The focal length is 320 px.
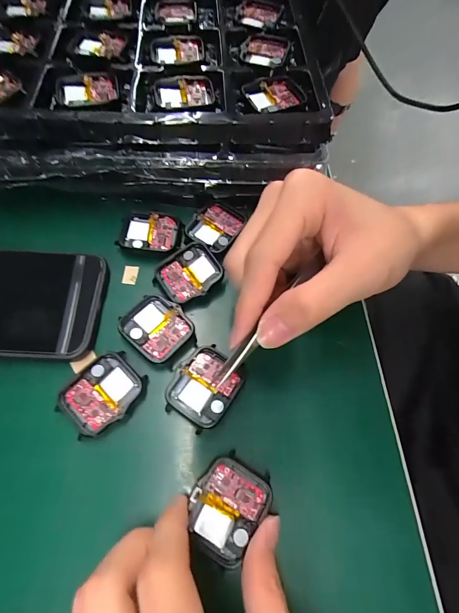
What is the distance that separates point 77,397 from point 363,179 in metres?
1.480

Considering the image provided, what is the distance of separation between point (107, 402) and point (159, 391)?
0.110 feet

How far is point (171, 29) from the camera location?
0.889 feet

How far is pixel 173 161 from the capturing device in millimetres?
225

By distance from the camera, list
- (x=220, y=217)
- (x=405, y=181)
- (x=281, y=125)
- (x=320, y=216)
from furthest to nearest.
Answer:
(x=405, y=181), (x=220, y=217), (x=281, y=125), (x=320, y=216)

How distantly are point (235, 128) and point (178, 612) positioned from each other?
0.247 meters

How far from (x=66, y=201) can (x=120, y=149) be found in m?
0.079

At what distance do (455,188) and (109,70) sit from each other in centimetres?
175.9

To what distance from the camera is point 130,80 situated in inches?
9.61

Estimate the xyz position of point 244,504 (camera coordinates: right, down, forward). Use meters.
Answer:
(0.008, 0.104, 0.170)

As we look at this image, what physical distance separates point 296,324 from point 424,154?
1.590 m

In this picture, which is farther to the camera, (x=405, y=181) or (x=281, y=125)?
(x=405, y=181)

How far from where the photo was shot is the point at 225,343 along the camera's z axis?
268 millimetres

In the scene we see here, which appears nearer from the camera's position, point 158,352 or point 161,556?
point 161,556

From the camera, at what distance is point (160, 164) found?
0.226 meters

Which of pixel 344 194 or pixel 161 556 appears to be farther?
pixel 344 194

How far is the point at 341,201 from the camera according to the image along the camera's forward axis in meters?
0.171

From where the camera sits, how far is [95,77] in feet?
0.776

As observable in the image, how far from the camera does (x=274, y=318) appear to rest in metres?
0.163

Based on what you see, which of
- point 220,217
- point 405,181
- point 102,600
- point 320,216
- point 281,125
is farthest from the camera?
point 405,181

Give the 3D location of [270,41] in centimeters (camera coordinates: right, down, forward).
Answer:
(3.4, -22.4, 27.2)

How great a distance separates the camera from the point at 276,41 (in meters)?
0.270

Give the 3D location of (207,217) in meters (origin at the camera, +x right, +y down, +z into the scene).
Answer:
(-0.017, -0.070, 0.253)
